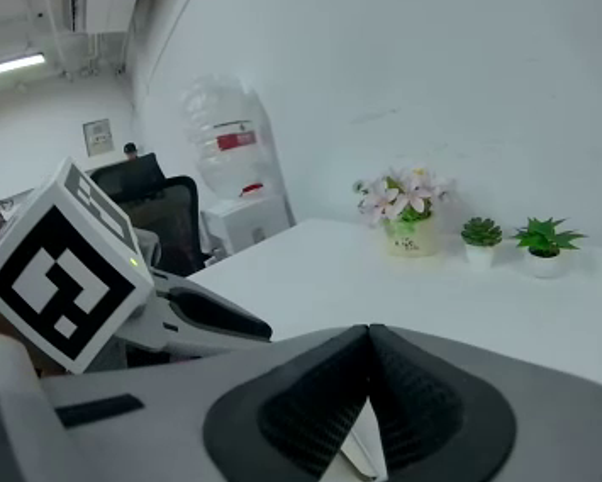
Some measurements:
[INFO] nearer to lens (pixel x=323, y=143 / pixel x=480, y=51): pixel x=480, y=51
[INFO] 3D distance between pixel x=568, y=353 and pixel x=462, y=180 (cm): 42.5
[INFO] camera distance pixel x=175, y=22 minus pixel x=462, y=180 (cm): 100.6
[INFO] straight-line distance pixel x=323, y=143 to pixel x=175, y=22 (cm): 179.8
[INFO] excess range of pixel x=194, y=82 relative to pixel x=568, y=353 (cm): 71.5
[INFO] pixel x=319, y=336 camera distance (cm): 10.5
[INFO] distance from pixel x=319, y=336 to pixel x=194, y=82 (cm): 111.4
